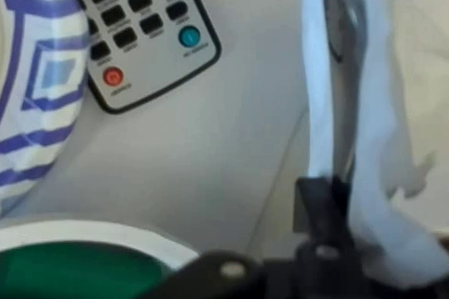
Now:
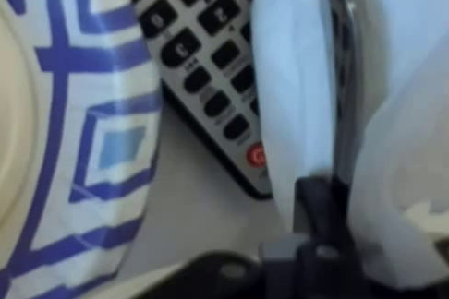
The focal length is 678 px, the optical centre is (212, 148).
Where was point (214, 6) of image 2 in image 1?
out of view
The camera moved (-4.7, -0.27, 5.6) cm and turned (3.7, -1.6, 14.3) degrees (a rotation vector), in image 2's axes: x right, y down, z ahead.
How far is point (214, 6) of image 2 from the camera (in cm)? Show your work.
In image 1: out of view, so can't triangulate
Depth by eye ≈ 18.4 cm
